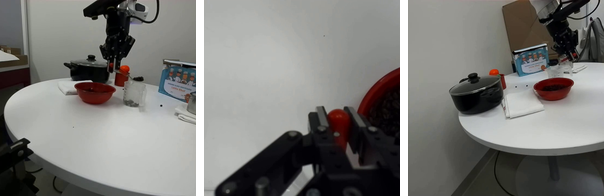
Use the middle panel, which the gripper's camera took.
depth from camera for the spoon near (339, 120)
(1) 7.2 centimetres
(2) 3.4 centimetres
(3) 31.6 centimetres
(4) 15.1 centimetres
4
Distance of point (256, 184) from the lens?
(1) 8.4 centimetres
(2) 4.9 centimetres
1
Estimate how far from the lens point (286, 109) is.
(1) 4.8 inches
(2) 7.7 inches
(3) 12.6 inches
3
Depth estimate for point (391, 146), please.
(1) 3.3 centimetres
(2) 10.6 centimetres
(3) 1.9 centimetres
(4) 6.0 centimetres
2
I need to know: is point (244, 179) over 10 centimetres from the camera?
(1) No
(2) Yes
1
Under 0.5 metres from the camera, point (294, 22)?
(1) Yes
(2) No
1
